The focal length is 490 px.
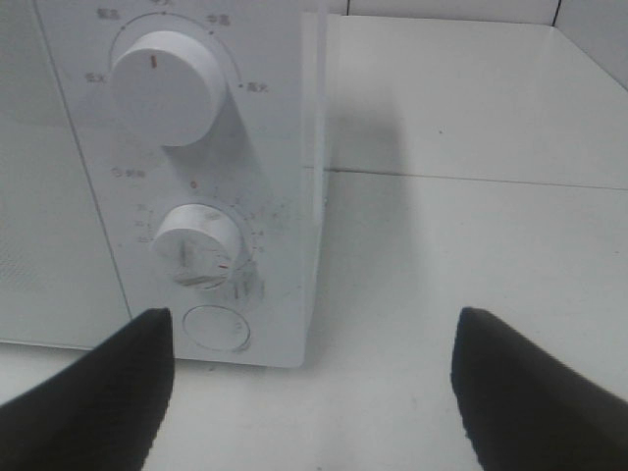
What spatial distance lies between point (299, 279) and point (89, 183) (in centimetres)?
10.3

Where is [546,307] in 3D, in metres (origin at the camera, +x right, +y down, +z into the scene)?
(0.163, 0.064, 0.347)

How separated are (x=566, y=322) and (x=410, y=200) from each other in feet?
0.540

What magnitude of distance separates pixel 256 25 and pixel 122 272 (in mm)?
142

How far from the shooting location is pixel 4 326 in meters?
0.279

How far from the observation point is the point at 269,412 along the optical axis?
275mm

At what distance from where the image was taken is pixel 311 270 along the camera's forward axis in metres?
0.283

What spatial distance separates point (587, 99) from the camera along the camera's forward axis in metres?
0.649

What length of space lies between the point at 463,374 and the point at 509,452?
2.2cm

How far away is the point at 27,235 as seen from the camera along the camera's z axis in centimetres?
23.6

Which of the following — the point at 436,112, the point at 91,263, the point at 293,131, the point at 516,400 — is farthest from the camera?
the point at 436,112

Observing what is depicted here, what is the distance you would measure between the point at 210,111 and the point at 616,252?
369 millimetres

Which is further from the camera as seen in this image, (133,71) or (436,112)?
(436,112)

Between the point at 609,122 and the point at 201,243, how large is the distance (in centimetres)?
57.4

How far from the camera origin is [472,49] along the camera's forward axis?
0.808 m

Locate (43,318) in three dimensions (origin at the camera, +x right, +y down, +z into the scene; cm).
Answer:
(-14.8, 5.6, 27.2)

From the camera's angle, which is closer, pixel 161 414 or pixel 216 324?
pixel 161 414

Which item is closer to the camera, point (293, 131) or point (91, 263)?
point (293, 131)

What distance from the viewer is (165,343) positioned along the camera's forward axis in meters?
0.113

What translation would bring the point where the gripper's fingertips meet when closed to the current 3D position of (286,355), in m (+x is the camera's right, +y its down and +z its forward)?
(-0.016, 0.045, 0.151)

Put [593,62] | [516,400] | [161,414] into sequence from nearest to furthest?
[516,400] < [161,414] < [593,62]

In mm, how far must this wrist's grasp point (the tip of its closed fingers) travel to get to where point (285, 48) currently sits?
104

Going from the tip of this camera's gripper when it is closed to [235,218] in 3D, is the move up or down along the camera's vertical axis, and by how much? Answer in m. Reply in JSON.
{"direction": "up", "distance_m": 0.031}

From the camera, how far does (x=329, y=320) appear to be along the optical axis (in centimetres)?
33.1

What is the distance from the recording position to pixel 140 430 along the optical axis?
0.100 meters

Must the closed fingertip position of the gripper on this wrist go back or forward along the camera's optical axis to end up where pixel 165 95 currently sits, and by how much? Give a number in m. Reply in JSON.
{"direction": "forward", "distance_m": 0.047}

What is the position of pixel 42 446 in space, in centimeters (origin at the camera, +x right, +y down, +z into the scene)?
(-3.5, 3.0, 6.4)
